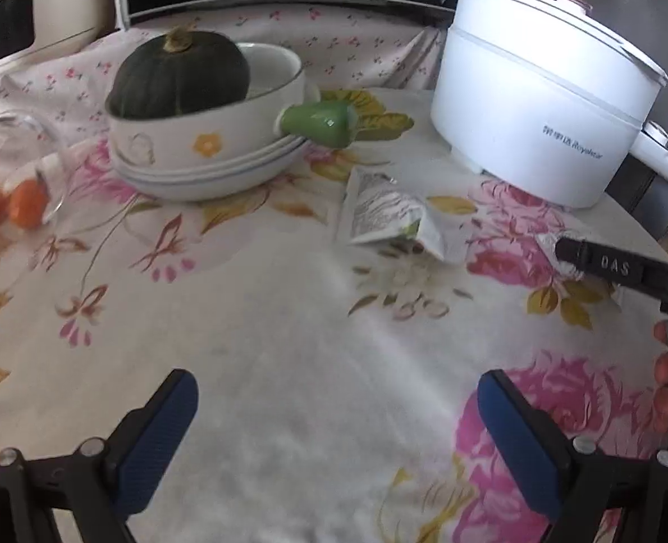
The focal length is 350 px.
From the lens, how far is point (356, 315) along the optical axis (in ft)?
0.602

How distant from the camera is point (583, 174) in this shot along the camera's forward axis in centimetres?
23.5

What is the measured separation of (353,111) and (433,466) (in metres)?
0.197

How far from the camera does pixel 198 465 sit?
125 mm

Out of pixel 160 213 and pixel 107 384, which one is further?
pixel 160 213

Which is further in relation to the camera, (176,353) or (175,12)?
(175,12)

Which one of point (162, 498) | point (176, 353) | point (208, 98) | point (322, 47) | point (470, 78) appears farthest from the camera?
point (322, 47)

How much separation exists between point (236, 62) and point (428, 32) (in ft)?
1.021

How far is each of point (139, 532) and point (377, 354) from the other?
146 mm

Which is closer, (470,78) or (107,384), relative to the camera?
(107,384)

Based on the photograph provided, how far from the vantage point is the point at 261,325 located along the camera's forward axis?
0.175m

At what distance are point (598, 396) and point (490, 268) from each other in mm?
115

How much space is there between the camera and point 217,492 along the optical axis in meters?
0.119

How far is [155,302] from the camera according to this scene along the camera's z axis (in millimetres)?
175

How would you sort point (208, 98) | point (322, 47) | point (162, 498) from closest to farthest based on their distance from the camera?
point (162, 498), point (208, 98), point (322, 47)

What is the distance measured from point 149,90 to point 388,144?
21.2cm

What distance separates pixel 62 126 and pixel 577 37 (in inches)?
18.01

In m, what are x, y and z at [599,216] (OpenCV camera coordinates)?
(0.288, -0.061, 0.290)

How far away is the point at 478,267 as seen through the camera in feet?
0.707

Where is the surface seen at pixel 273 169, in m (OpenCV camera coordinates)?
(-0.041, -0.069, 0.222)

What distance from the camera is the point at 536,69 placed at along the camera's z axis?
7.63 inches

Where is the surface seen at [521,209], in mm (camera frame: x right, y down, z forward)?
(164, -55, 269)

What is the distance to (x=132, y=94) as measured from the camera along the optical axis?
166mm
